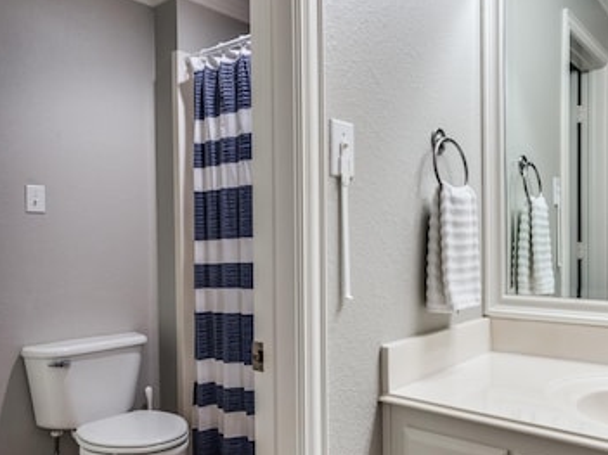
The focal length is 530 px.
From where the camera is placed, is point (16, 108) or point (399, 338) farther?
point (16, 108)

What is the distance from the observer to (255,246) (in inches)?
43.2

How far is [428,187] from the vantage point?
1324 millimetres

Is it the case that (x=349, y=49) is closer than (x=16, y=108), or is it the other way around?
(x=349, y=49)

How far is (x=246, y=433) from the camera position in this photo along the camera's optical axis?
2.23m

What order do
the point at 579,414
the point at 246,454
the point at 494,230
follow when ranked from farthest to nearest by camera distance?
1. the point at 246,454
2. the point at 494,230
3. the point at 579,414

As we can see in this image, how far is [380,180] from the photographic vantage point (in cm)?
118

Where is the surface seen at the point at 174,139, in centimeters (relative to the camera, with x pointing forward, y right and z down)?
(256, -57, -40)

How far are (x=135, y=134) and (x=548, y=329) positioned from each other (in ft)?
6.69

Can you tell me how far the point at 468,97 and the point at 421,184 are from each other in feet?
1.25

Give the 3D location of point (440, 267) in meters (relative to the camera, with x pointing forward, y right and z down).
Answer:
(1.27, 0.34, 0.10)

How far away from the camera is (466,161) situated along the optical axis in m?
1.47

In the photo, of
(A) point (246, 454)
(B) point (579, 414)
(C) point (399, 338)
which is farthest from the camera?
(A) point (246, 454)

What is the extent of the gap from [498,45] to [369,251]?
2.77 feet

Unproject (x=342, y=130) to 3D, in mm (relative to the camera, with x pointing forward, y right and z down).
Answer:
(1089, 84, -200)

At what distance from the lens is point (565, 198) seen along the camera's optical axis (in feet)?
4.73

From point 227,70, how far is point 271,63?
1.27m

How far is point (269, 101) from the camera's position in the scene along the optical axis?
1070mm

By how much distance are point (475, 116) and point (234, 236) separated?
1140 mm

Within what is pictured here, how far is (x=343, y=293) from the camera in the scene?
1.08 m

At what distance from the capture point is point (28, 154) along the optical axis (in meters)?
2.32

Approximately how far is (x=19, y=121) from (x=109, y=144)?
349 millimetres
